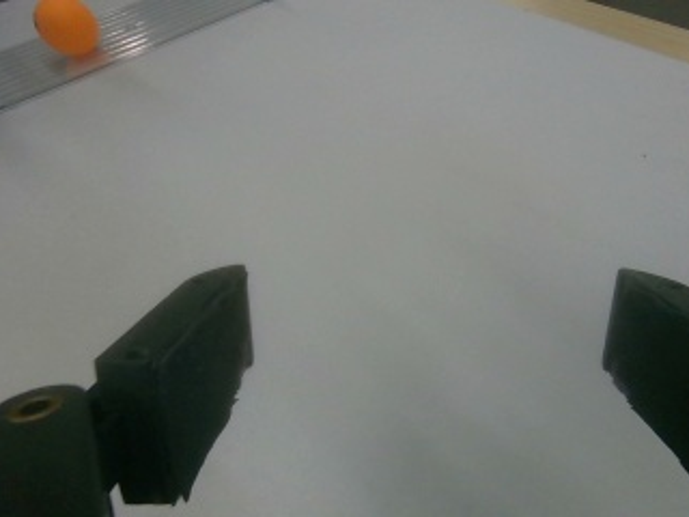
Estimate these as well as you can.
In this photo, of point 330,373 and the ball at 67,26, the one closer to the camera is point 330,373.
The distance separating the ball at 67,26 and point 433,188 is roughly 30 cm.
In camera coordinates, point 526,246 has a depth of 22 cm.
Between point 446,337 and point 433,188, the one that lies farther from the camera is point 433,188.
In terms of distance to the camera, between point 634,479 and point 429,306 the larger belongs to point 429,306.
